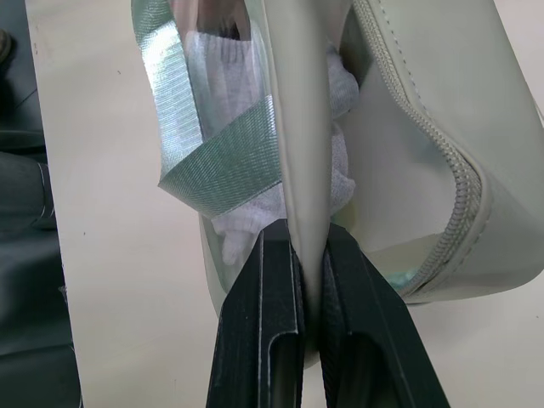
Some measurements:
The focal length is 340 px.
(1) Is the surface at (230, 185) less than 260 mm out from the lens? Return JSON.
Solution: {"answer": true}
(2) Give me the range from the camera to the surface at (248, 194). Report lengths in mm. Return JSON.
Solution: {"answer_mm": 114}
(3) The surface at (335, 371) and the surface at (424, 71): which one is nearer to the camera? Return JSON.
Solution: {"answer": "surface at (335, 371)"}
